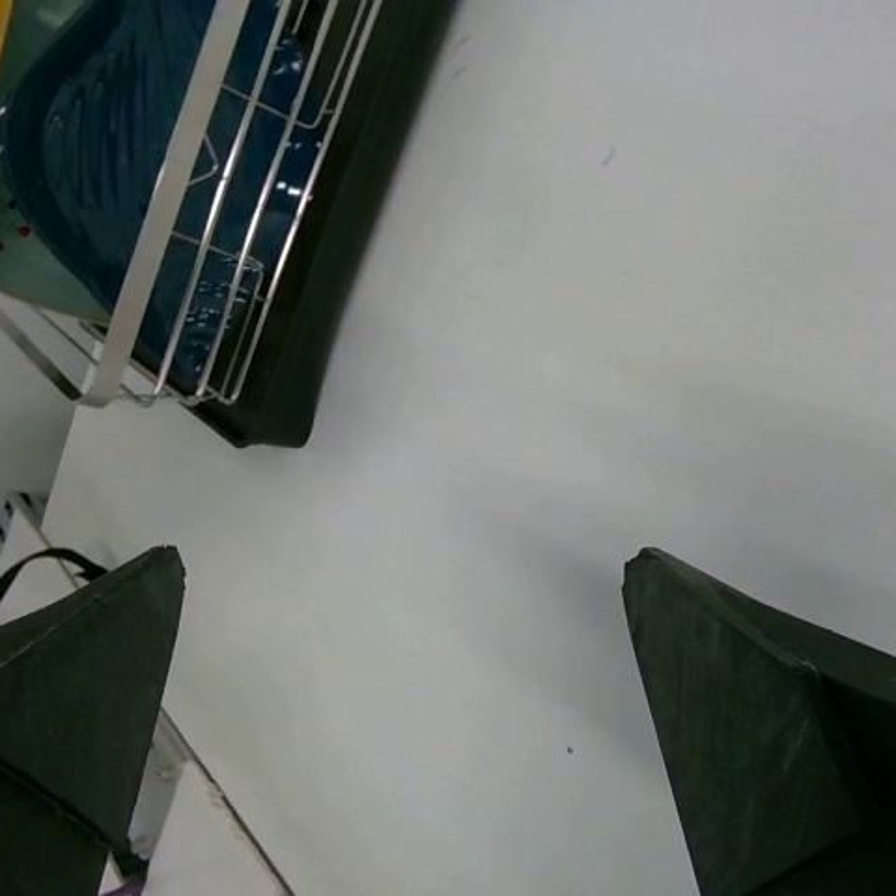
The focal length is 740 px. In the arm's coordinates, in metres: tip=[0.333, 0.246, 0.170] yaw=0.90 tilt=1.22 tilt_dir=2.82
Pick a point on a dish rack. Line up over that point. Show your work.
Dish rack: pixel (368, 47)
Spot straight below the gripper: (731, 590)
Offset right in the image ≈ -0.137 m
Offset up in the image ≈ 0.287 m
Image right, in the arm's axes = (cos(yaw), sin(yaw)) = (cos(0.90), sin(0.90)) = (0.622, 0.783)
Image up, in the arm's axes = (-sin(yaw), cos(yaw)) = (-0.783, 0.622)
Move = offset right × image right + offset up × image up = -0.137 × (0.622, 0.783) + 0.287 × (-0.783, 0.622) = (-0.310, 0.071) m
Goal = tip + move = (0.333, 0.246) + (-0.310, 0.071) = (0.023, 0.317) m
Distance to move = √((-0.310)² + 0.071²) = 0.318 m
Lined up to begin with (within 0.02 m)? 0.318 ≥ 0.02, so no
